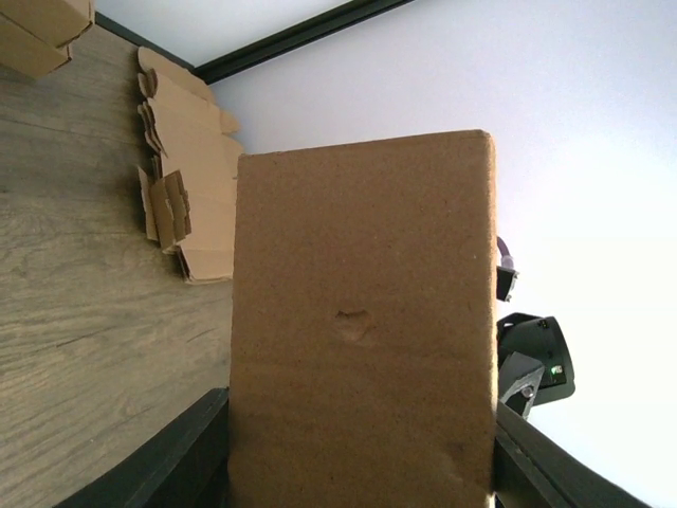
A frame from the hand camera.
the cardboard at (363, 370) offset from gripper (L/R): 0.3 centimetres to the right.
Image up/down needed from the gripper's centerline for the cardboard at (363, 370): Up.
